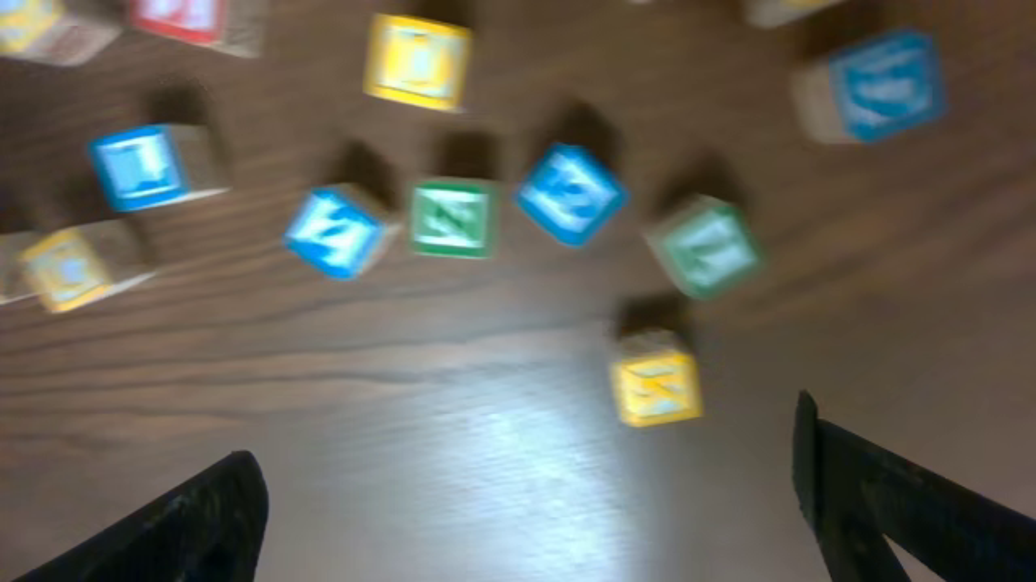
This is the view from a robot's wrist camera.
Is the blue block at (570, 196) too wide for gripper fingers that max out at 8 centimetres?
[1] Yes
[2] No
[2]
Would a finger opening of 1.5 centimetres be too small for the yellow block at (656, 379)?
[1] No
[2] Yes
[2]
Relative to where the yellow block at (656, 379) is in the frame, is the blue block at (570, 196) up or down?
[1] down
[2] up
[2]
